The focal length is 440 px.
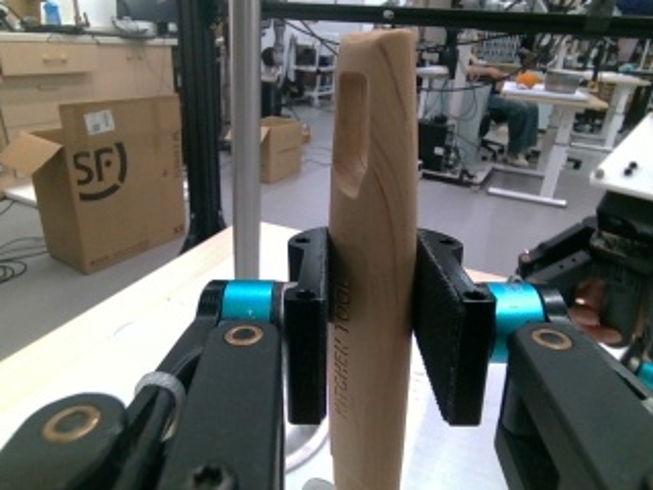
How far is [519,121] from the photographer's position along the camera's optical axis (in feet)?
12.088

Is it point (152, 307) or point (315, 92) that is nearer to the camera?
point (152, 307)

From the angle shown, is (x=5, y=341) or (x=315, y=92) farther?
(x=315, y=92)

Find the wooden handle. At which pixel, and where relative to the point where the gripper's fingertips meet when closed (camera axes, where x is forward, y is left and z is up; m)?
(372, 205), offset (-0.025, 0.001, 0.015)

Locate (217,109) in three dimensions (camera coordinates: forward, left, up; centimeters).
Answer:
(140.2, 34.5, 42.9)

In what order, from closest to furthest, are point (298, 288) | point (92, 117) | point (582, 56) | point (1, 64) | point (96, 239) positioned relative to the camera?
point (298, 288) < point (92, 117) < point (96, 239) < point (1, 64) < point (582, 56)

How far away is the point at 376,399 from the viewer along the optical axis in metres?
0.098

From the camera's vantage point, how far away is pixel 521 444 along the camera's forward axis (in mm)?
72

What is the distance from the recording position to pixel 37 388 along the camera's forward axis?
37.9 centimetres

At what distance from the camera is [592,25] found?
886 mm

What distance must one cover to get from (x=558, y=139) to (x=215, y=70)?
2334 mm

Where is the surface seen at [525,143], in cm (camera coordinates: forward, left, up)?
(380.0, -171.7, 87.2)

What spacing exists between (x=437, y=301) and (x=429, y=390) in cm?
35.6

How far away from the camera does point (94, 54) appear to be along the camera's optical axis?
8.922ft

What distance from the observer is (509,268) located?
2.048 metres

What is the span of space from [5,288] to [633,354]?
1968mm

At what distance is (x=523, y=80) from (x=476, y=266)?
171.5 centimetres

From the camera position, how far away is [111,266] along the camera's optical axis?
1.861 m
